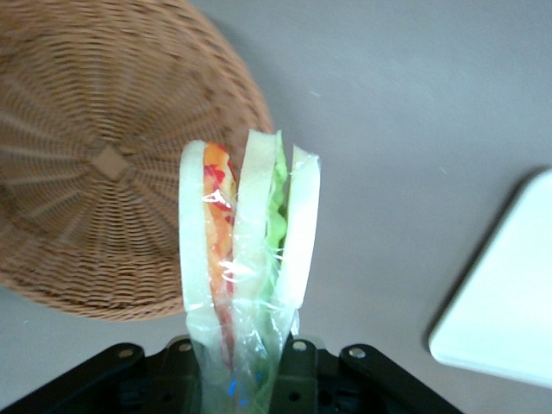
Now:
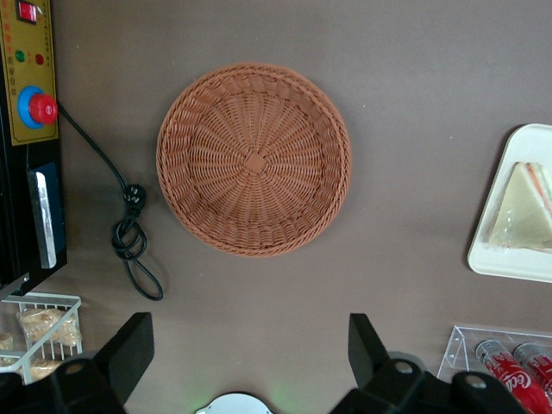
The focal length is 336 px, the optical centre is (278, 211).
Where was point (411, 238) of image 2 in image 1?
[358, 303]
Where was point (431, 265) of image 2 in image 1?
[379, 340]
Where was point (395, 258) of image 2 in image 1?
[330, 327]
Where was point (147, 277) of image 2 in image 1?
out of view
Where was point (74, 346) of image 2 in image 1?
out of view
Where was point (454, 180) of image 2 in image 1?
[435, 232]
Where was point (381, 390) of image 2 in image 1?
on the gripper
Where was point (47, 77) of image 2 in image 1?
out of view
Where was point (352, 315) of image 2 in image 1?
on the gripper
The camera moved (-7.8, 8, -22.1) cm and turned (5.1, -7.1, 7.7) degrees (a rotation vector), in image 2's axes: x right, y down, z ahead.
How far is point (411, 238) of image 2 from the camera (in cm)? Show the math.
Same point in image 1: (358, 303)
Lens distortion: small
With the camera's turn undone = (358, 303) rotated by (-5.1, 7.1, -7.7) degrees = (421, 325)
Shift in y = 325 - 238 = 87 px
Pixels from centre = 325 - 211 = 114 px
Depth = (focal length · move down - pixels from centre · move ahead) / shift = (336 · 8 - 114 · (-22.1)) / 87 = (2688 - (-2519.4)) / 87 = 5207.4 / 87 = 59.9 cm
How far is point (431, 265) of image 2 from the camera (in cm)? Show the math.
Same point in image 1: (379, 340)
Lens distortion: small
With the camera's turn undone = (379, 340) rotated by (-5.1, 7.1, -7.7) degrees = (452, 364)
Shift in y = 364 - 265 = 99 px
Pixels from centre = 364 - 211 = 153 px
Depth = (focal length · move down - pixels from centre · move ahead) / shift = (336 · 8 - 153 · (-22.1)) / 99 = (2688 - (-3381.3)) / 99 = 6069.3 / 99 = 61.3 cm
